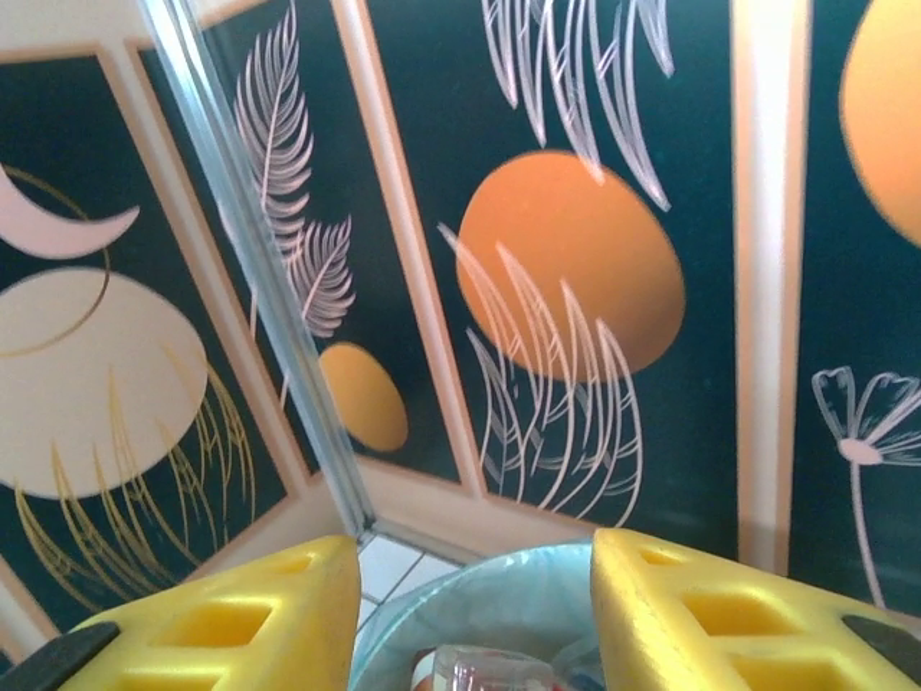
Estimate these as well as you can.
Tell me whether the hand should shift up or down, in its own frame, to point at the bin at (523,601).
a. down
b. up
a
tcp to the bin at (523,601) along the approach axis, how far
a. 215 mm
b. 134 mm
a
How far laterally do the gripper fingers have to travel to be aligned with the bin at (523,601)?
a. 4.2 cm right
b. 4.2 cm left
a
